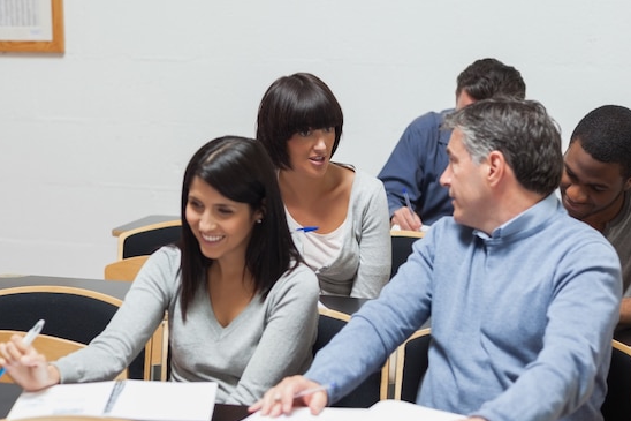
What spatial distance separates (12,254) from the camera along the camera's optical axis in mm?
4496

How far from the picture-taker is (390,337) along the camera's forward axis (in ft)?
5.86

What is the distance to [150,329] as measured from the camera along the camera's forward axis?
6.13 ft

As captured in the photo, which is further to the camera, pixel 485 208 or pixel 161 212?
pixel 161 212

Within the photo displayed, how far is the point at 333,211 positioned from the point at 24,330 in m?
0.93

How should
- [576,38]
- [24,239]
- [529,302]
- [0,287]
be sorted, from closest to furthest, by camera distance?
[529,302] → [0,287] → [576,38] → [24,239]

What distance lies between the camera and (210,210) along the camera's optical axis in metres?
1.84

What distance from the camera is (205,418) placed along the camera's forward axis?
1.46 m

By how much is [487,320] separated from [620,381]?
0.42 metres

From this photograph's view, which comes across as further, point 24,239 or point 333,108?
point 24,239

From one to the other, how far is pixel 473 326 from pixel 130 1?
2874 mm

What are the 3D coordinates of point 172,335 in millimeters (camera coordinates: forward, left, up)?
(1913, 288, -250)

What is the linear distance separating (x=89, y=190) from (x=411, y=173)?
1594 millimetres

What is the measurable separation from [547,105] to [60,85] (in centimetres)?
213

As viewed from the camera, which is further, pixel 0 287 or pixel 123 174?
pixel 123 174

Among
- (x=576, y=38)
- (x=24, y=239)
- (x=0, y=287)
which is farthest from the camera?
(x=24, y=239)

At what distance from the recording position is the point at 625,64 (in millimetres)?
3670

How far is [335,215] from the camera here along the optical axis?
2721 millimetres

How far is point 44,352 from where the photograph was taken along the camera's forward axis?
1949 mm

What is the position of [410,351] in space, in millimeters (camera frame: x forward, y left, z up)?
(1991, -199, -294)

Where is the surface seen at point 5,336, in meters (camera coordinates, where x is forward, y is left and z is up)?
(2.01, 0.65, -0.26)

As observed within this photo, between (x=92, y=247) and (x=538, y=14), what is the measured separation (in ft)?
7.26

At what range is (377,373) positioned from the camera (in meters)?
2.01
